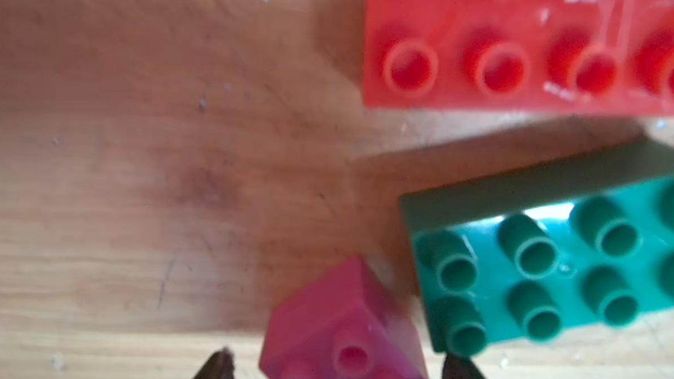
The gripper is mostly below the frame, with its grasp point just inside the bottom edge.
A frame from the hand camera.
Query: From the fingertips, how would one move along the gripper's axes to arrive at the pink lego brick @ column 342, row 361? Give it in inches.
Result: right: 0.1, up: 0.5, back: 0.3
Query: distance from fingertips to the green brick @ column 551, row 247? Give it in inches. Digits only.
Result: 2.3
